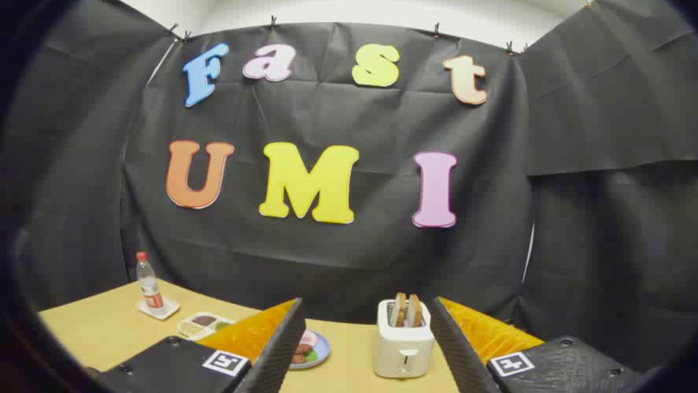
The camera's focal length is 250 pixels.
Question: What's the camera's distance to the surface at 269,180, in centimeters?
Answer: 89.4cm

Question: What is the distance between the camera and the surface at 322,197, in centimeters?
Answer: 88.6cm

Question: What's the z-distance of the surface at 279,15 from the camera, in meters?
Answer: 0.967m

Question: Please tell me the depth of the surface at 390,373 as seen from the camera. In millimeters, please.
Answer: 401mm

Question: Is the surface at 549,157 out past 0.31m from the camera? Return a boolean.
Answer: True

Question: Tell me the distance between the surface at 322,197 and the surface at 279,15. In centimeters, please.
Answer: 114.5cm

